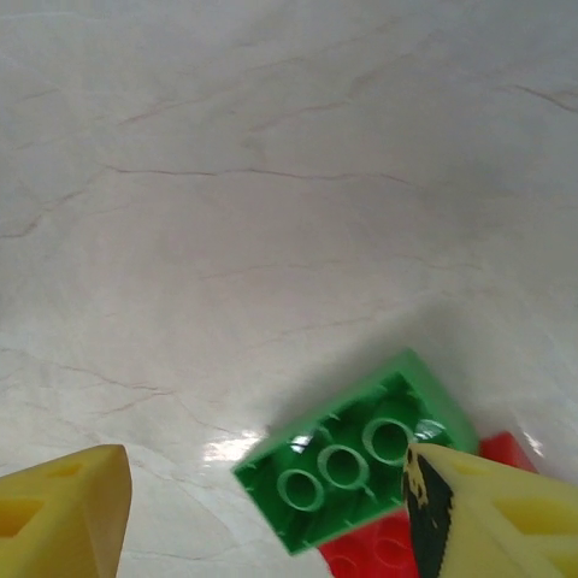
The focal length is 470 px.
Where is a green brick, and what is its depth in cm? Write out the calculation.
Position in the image: (354, 465)
Endpoints: (265, 517), (450, 398)
Size in the image = sqrt((450 - 265)^2 + (517 - 398)^2) = 220 px
Physical size ≈ 6.6 cm
Depth = focal length * physical size / size in the image = 470 * 6.6 / 220 = 14.1 cm
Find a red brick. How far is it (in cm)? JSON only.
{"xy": [384, 552], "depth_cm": 13.1}
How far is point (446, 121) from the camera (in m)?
0.125
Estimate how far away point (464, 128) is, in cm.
12.4
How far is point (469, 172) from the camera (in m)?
0.125
